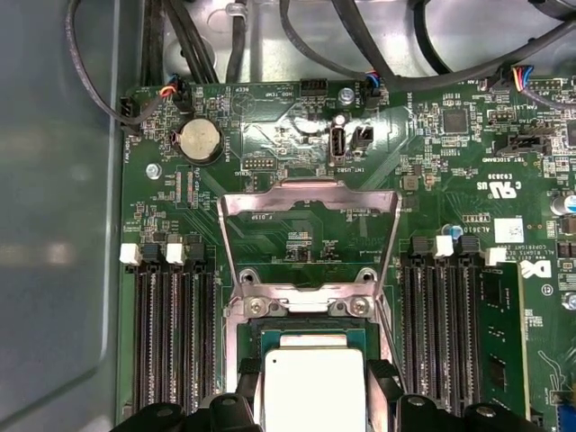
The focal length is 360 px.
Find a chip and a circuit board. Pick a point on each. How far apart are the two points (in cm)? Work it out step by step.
Chip: at (454, 119), depth ≈ 17.1 cm
Circuit board: at (479, 159), depth ≈ 16.9 cm
Difference across the image ≈ 2.3 cm
Depth difference = 17.1 − 16.9 = 0.2 cm
Distance = √(difference across the image² + depth difference²) = √(2.3² + 0.2²) = 2.3 cm
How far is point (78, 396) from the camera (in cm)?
14.3
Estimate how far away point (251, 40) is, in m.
0.194
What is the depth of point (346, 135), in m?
0.172
